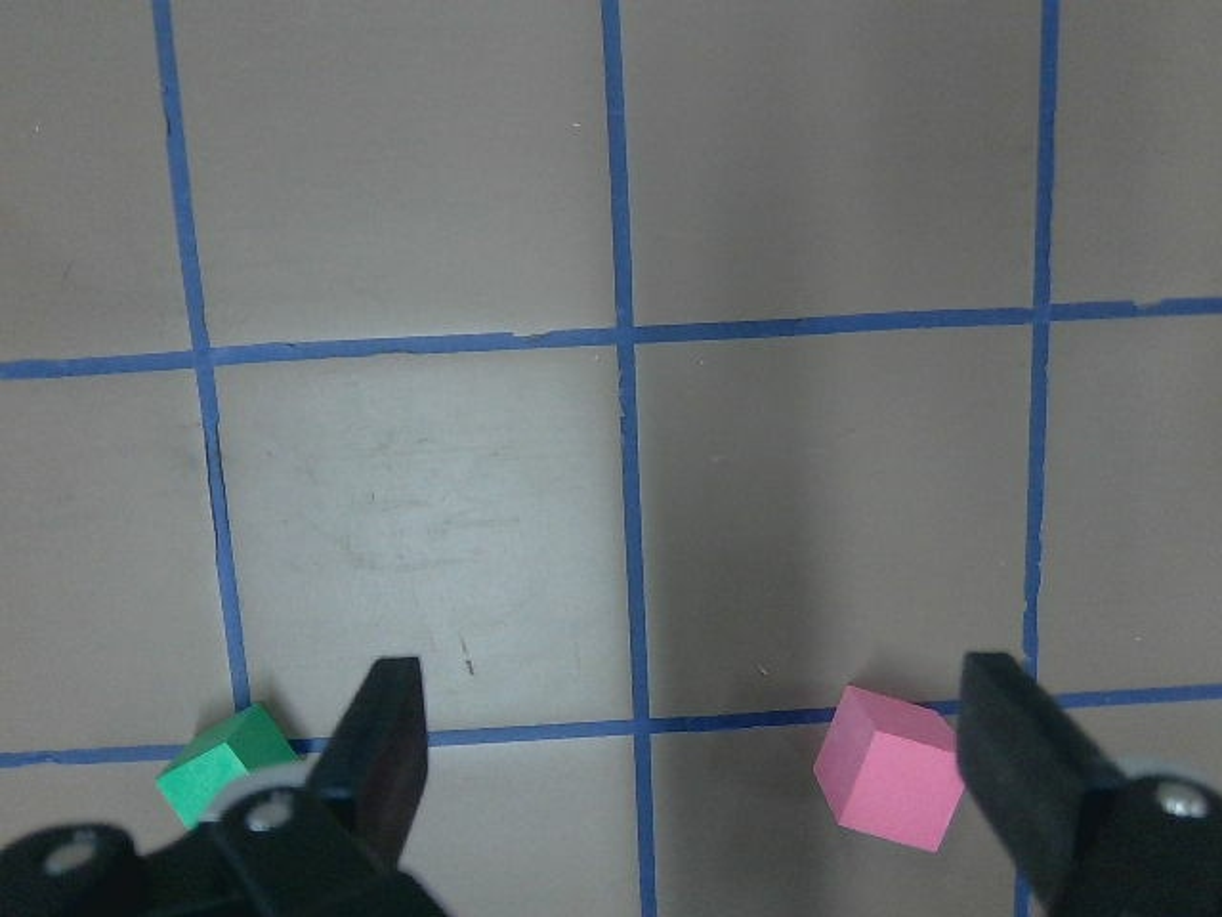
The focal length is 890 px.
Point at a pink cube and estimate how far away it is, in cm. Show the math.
Position in the image: (888, 778)
Edges: (872, 833), (910, 704)
Size in pixels = √((910 - 872)² + (833 - 704)²) = 134 px
True size ≈ 7.7 cm
Depth = focal length × true size / size in pixels = 890 × 7.7 / 134 = 51.1 cm
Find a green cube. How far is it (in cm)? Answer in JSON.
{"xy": [243, 744], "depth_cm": 50.0}
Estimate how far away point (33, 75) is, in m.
0.474
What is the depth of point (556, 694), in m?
0.540
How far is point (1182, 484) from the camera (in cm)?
53.1
